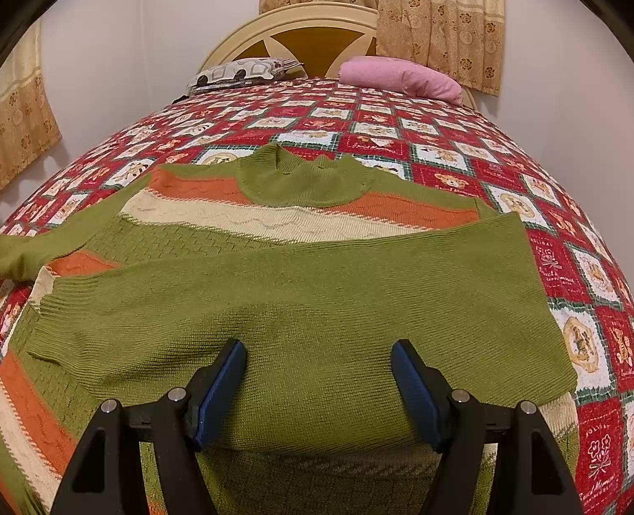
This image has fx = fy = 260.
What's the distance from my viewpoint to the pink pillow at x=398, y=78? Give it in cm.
79.9 centimeters

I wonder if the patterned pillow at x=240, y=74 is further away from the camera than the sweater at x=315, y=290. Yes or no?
Yes

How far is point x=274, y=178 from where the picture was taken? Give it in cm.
22.8 centimeters

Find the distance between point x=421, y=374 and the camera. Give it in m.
0.076 meters

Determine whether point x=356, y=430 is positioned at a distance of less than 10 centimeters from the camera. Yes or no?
Yes

